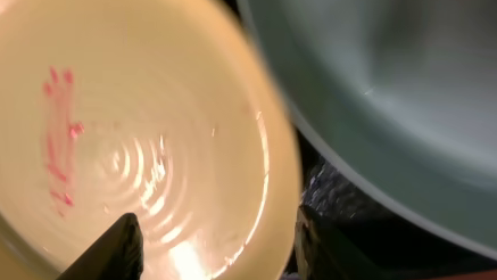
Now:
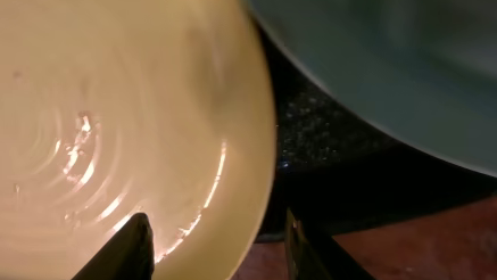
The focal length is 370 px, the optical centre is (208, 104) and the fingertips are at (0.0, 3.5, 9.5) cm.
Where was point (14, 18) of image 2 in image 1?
[116, 89]
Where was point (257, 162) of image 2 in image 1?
[290, 212]
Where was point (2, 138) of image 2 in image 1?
[98, 172]
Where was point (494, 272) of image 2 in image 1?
out of view
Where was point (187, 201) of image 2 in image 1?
[233, 236]
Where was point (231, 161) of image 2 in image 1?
[268, 209]
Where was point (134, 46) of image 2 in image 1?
[200, 114]
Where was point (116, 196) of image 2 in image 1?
[178, 225]
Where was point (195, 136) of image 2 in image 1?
[243, 185]
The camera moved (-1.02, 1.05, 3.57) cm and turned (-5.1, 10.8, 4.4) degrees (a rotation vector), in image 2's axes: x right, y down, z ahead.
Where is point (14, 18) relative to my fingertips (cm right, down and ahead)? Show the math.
Match in image 1: (116, 89)
Lens distortion: small
Corrected for the turn = (116, 89) rotated by (5.1, -10.8, -4.4) degrees = (34, 64)
Shift in y = 64 - 18 = 46 px
Pixels from centre = 64 - 104 = -40 px
Depth = (focal length × move down - pixels from centre × move ahead) / shift = (370 × 1.05 - (-40) × 3.57) / 46 = (388.5 - (-142.8)) / 46 = 531.3 / 46 = 11.5 cm
Right of the camera = (x - centre x) × depth / focal length = (14 - 208) × 11.5 / 370 = -6.0 cm
Down from the camera = (y - centre y) × depth / focal length = (18 - 104) × 11.5 / 370 = -2.7 cm
From the fingertips = (right, down, depth) - fingertips = (-6.0, -2.7, 11.5) - (0.0, 3.5, 9.5) = (-6.0, -6.2, 2.0) cm
Between the fingers? no
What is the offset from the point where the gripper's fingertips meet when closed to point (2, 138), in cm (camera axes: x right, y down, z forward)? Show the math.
Match in image 1: (98, 172)
Lens distortion: small
Corrected for the turn = (98, 172) rotated by (5.1, -10.8, -4.4) degrees = (24, 154)
Shift in x = 24 - 2 = 22 px
Pixels from centre = 24 - 208 = -184 px
Depth = (focal length × move right - pixels from centre × move ahead) / shift = (370 × (-1.02) - (-184) × 3.57) / 22 = (-377.4 - (-656.88)) / 22 = 279.48 / 22 = 12.7 cm
Right of the camera = (x - centre x) × depth / focal length = (2 - 208) × 12.7 / 370 = -7.1 cm
Down from the camera = (y - centre y) × depth / focal length = (138 - 104) × 12.7 / 370 = 1.2 cm
From the fingertips = (right, down, depth) - fingertips = (-7.1, 1.2, 12.7) - (0.0, 3.5, 9.5) = (-7.1, -2.3, 3.2) cm
Between the fingers? no
